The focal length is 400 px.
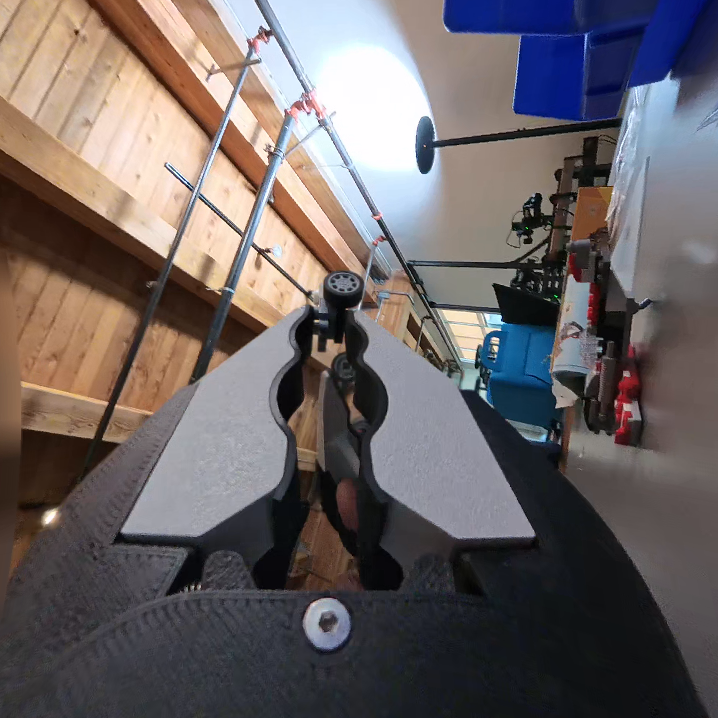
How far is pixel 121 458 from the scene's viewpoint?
73 millimetres

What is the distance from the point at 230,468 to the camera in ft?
0.242

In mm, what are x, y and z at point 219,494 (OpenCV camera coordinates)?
(-25, 24, 69)

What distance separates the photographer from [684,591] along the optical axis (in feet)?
0.426

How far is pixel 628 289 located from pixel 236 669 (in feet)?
1.203

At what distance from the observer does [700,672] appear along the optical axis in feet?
0.363

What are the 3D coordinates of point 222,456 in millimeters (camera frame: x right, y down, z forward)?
(-27, 19, 76)

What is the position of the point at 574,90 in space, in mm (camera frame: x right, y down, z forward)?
(169, -215, 330)

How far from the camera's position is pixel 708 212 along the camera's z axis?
0.162m

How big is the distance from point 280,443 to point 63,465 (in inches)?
122.59

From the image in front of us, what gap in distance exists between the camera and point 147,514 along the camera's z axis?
65 mm

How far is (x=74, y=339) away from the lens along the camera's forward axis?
2.417 m

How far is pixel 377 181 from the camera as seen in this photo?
4085 mm

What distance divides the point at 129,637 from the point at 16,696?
1.3 centimetres

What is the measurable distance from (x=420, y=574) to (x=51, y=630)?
5.0cm

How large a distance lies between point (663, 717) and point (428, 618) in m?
0.028

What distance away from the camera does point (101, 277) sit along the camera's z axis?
2.512m
